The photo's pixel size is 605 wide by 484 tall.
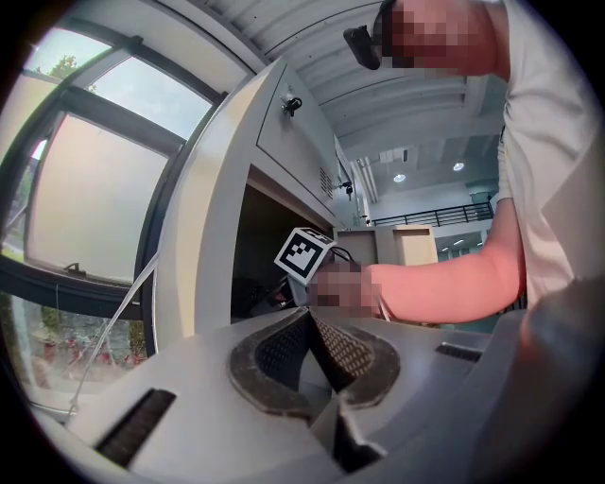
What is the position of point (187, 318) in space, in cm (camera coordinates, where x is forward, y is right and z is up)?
(9.2, -9.8, -6.6)

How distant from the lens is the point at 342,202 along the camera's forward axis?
1.497 ft

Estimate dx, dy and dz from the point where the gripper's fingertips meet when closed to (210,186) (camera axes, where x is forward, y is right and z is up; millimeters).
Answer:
(6, -96, 103)

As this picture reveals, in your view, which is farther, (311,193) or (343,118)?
(343,118)

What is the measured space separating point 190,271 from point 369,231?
1.151ft

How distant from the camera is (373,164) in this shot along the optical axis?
13.658ft

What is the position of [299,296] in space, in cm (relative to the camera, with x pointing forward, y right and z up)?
(19.9, -0.7, -8.3)

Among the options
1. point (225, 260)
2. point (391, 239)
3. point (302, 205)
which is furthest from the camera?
point (391, 239)

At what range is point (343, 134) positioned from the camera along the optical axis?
1586 mm

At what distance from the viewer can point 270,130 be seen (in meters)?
0.182

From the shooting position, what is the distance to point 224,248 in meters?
0.113

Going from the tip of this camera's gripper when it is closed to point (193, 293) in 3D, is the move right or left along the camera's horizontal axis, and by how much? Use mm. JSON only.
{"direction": "left", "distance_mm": 91}

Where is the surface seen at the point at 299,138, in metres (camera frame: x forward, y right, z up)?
(0.255, -0.009, 0.206)

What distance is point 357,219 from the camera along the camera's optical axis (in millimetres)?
641

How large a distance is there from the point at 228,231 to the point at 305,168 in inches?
8.17

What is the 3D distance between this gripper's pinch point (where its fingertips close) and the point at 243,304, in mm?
206

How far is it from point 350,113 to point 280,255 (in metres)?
1.920

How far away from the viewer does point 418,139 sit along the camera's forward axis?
3.723ft

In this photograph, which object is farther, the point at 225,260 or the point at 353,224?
the point at 353,224

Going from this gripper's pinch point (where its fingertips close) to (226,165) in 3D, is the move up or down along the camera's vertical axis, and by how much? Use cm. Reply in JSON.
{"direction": "up", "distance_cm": 12.5}

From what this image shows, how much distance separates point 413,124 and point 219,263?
7.013 feet

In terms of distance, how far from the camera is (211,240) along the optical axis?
4.07 inches

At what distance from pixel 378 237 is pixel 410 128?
1835 millimetres

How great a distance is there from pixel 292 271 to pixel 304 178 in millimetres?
170

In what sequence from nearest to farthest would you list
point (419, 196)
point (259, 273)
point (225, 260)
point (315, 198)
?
point (225, 260) → point (315, 198) → point (259, 273) → point (419, 196)

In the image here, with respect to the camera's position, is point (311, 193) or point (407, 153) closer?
point (311, 193)

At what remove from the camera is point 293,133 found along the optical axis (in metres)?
0.238
